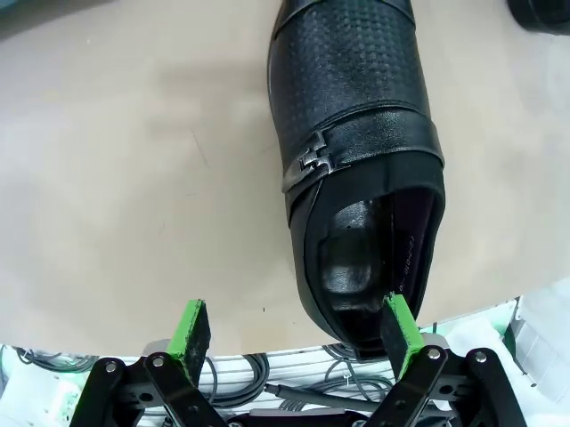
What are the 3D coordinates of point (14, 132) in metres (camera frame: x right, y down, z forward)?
(-0.212, -0.066, 0.183)

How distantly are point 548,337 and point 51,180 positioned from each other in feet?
6.947

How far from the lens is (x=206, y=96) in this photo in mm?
198

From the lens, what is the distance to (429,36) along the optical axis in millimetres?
196

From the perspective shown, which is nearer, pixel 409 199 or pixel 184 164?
pixel 409 199

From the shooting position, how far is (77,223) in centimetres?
21.8

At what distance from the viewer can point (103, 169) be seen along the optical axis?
0.676 ft

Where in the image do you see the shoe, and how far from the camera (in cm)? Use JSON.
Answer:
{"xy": [356, 133], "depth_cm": 13.9}

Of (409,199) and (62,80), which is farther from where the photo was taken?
(62,80)

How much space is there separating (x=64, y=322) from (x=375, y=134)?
30.9cm

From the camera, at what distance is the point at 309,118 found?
155 mm

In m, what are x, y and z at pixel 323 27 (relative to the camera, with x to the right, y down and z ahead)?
(0.021, -0.100, 0.150)

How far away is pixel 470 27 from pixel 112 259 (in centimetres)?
34.2

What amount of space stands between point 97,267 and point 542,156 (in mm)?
422

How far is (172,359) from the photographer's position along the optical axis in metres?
0.098

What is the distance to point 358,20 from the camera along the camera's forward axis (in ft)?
0.479

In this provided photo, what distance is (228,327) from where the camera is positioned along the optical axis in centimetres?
26.7

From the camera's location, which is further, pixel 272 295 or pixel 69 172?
pixel 272 295
